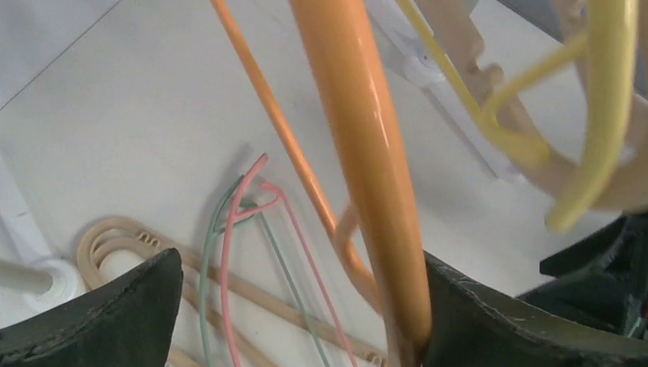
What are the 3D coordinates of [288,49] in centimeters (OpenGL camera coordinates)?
(-4.7, 17.2, -55.5)

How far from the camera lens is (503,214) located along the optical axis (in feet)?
1.705

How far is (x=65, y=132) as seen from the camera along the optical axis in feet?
1.616

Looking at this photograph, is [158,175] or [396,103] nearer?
[158,175]

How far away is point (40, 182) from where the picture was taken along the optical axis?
1.549 feet

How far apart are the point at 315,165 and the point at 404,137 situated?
0.118 metres

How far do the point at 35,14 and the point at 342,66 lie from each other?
1.765 ft

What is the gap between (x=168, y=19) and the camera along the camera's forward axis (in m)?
0.552

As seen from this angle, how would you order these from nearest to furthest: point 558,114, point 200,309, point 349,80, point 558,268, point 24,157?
point 349,80, point 558,268, point 200,309, point 24,157, point 558,114

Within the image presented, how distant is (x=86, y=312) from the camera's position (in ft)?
0.278

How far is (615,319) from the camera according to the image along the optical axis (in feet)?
1.012

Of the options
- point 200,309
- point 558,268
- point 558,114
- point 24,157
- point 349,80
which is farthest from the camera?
point 558,114

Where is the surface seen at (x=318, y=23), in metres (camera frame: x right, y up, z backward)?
(-0.001, 0.025, -0.067)

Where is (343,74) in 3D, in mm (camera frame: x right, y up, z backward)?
(3, 18, -70)

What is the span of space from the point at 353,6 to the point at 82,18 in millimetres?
573

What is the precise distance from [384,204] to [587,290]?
0.303 m

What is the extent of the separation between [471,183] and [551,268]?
15.2cm

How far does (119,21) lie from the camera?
543 mm

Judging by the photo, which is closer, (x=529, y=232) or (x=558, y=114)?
(x=529, y=232)

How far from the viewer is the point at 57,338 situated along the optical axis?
2.74 inches

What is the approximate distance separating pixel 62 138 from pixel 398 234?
52.5 centimetres

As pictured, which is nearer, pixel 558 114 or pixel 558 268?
pixel 558 268

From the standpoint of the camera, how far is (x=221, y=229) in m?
0.473
